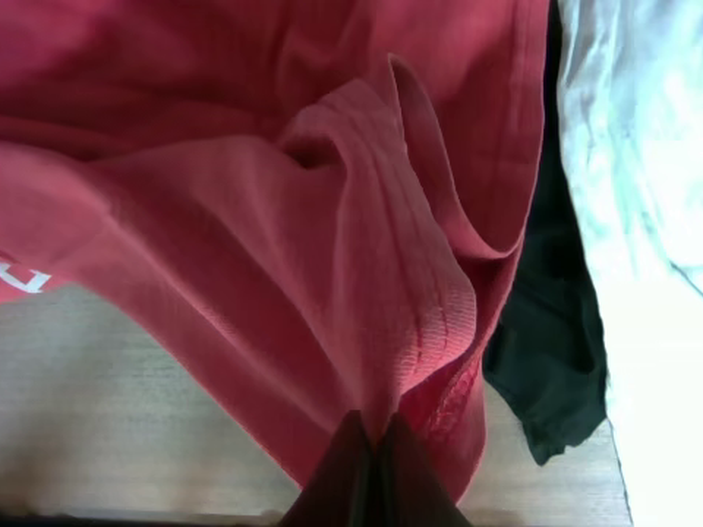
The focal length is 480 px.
i need the depth for the spot at pixel <516, 133>
Roughly is fine. Reply in plain English. Answer: Looks like 20cm.
Out of the spot at pixel <135, 485> and the spot at pixel <8, 133>, which one is the farther away? Reply in plain English. Answer: The spot at pixel <135, 485>, by depth.
Say the depth of the spot at pixel <91, 483>. Roughly is fine. Reply in plain English. Answer: The camera is 44cm from the spot at pixel <91, 483>.
